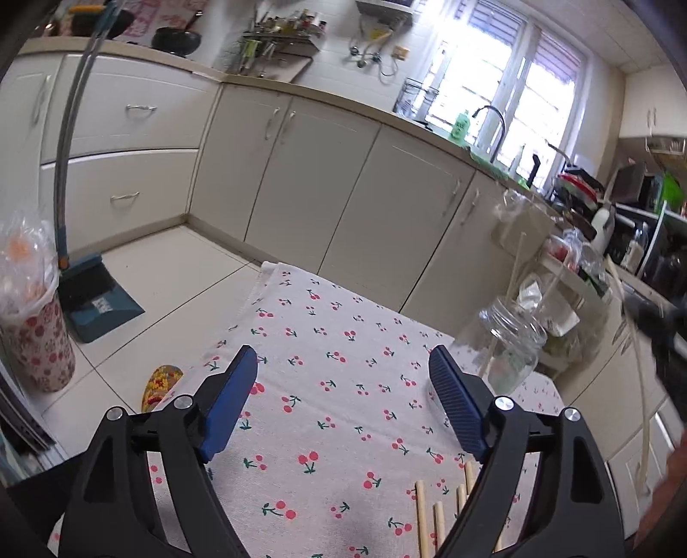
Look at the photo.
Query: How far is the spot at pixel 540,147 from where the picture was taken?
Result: 1.156 m.
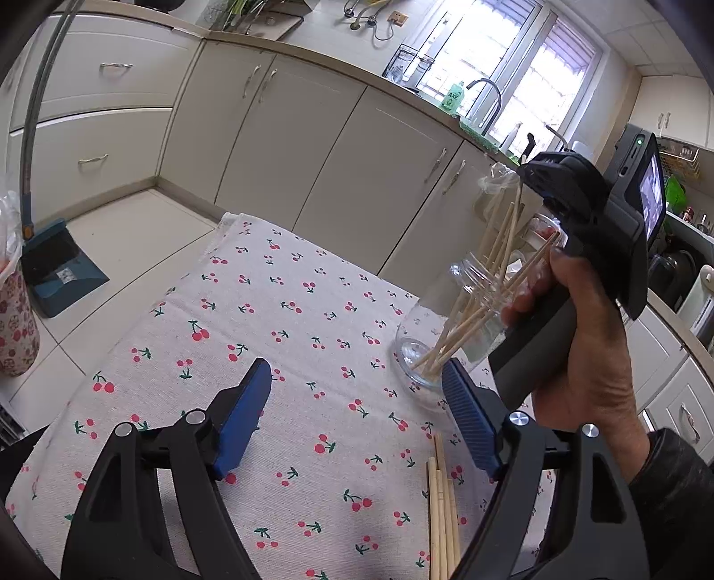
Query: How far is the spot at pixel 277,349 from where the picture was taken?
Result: 0.191 m.
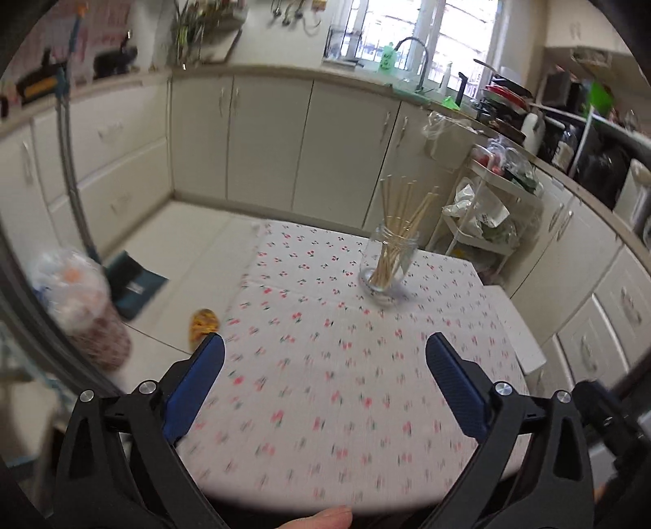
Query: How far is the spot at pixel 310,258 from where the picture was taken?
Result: 0.468 m.
